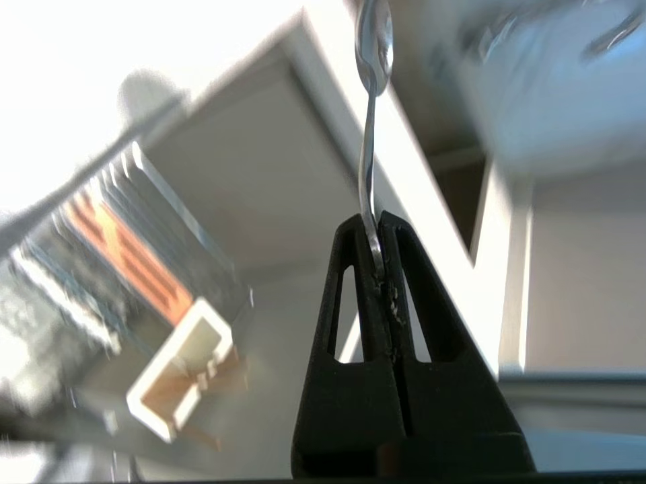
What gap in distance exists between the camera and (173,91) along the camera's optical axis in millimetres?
335

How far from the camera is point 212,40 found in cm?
36.2

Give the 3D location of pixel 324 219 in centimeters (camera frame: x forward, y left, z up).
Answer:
(70.2, -0.3, 3.6)

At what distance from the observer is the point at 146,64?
320mm

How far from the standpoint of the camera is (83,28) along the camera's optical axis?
0.955ft

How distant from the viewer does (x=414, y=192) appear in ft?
2.049

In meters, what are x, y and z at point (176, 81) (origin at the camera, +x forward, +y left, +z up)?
(0.334, 0.109, 0.120)

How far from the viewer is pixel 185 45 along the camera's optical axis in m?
0.343

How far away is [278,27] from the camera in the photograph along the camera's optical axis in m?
0.431

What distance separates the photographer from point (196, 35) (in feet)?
1.153
